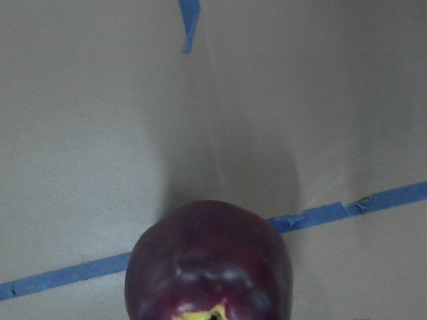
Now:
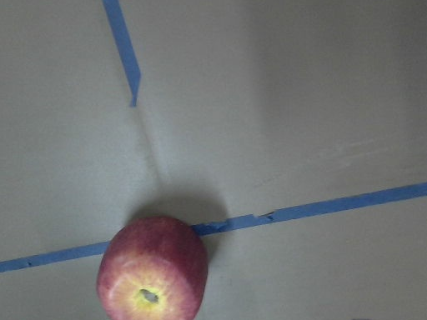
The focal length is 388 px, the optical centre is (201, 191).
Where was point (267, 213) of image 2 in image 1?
[359, 200]
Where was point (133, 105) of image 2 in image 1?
[187, 50]
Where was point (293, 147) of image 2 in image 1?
[398, 104]
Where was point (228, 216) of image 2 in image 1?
[306, 206]
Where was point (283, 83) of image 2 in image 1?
[386, 18]
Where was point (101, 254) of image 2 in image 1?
[123, 269]
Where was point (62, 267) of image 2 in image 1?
[62, 296]
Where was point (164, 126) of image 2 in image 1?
[227, 78]
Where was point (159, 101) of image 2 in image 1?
[222, 42]
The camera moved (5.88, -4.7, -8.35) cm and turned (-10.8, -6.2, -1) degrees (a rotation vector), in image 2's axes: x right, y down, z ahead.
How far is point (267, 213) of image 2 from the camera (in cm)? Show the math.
Same point in image 1: (359, 200)
Lens distortion: small
Without the rotation = (359, 200) rotated by (10.8, 6.2, 1) degrees = (414, 128)
Parallax in x = 414 − 267 = 147 px
Pixels from centre = 414 − 201 = 213 px
Depth = (focal length × move right − pixels from centre × move ahead) / parallax = (388 × 5.88 − 213 × (-8.35)) / 147 = (2281.44 − (-1778.55)) / 147 = 4059.99 / 147 = 27.6 cm
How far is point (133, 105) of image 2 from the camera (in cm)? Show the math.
Same point in image 1: (187, 50)
Lens distortion: small
Without the rotation = (187, 50) rotated by (10.8, 6.2, 1) degrees = (233, -40)
Parallax in y = -40 − 105 = -145 px
Pixels from centre = -40 − 191 = -231 px
Depth = (focal length × move down − pixels from centre × move ahead) / parallax = (388 × (-4.7) − (-231) × (-8.35)) / (-145) = (-1823.6 − 1928.85) / (-145) = -3752.45 / (-145) = 25.9 cm
